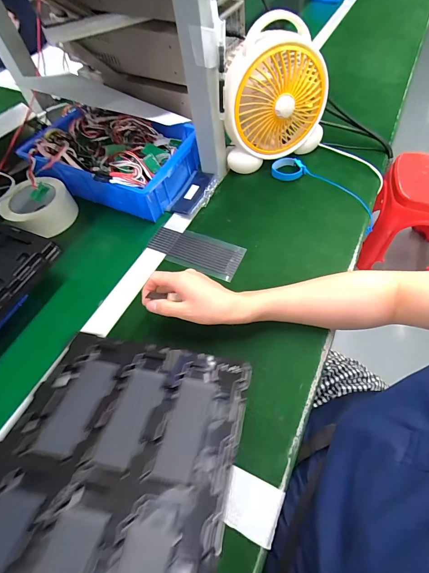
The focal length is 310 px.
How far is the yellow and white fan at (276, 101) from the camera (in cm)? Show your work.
Edge pixels: (276, 9), (276, 159)
Actual size ≈ 28.5 cm
Size in pixels = 159 - 9 = 150 px
Distance from the camera = focal length * actual size / size in pixels = 310 * 28.5 / 150 = 58.9 cm
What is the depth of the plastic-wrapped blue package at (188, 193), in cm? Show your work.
Edge pixels: (208, 173), (177, 213)
Actual size ≈ 9.9 cm
Size in pixels = sqrt((208 - 177)^2 + (213 - 173)^2) = 51 px
Distance from the camera = focal length * actual size / size in pixels = 310 * 9.9 / 51 = 60.2 cm
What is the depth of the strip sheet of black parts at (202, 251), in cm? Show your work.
Edge pixels: (152, 237), (238, 268)
Actual size ≈ 15.9 cm
Size in pixels = sqrt((238 - 152)^2 + (268 - 237)^2) = 91 px
Distance from the camera = focal length * actual size / size in pixels = 310 * 15.9 / 91 = 54.2 cm
